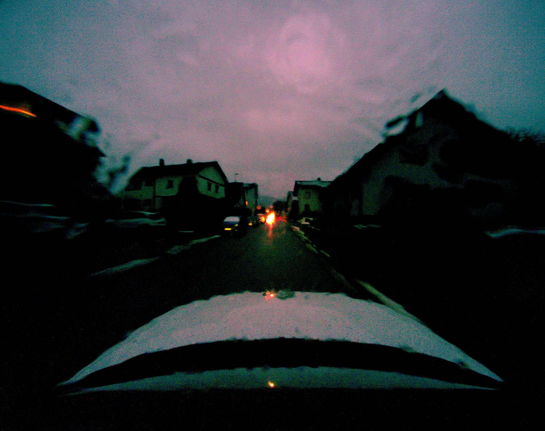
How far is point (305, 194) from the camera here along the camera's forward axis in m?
45.6

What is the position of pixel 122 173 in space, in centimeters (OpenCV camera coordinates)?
(-2208, -574, 2918)

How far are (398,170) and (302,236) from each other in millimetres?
8222

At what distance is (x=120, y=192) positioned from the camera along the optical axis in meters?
29.7

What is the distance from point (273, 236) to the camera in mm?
14412

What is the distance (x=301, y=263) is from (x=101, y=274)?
18.6ft

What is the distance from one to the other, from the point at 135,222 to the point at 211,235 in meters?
4.78

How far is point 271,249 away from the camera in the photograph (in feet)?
29.5

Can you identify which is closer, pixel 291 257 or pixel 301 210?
pixel 291 257

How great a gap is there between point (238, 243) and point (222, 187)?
22859 millimetres

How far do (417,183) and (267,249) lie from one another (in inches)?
468

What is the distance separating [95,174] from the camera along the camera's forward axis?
1568cm

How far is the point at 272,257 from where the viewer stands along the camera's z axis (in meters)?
7.41

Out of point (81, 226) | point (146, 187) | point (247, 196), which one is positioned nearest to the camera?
point (81, 226)

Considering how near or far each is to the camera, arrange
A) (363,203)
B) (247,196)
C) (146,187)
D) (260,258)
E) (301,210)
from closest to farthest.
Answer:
(260,258)
(363,203)
(146,187)
(301,210)
(247,196)

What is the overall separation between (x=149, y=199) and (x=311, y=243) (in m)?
26.8

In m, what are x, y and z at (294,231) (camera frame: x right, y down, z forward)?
(1.68, 1.58, 19.03)

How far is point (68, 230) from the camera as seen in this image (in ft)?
26.0

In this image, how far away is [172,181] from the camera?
2736 cm

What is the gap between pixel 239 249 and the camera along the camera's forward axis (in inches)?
360

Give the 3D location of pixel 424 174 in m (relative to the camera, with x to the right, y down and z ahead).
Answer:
(10.32, -2.70, 14.18)

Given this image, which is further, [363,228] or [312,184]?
[312,184]

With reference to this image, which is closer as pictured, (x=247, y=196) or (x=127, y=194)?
(x=127, y=194)
